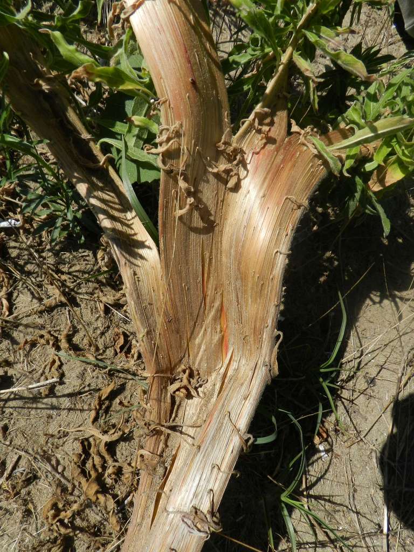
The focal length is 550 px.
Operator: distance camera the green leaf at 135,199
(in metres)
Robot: 0.341 m
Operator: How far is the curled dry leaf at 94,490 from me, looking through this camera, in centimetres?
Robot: 37.7 cm
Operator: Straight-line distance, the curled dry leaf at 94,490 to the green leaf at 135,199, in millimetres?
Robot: 200 mm
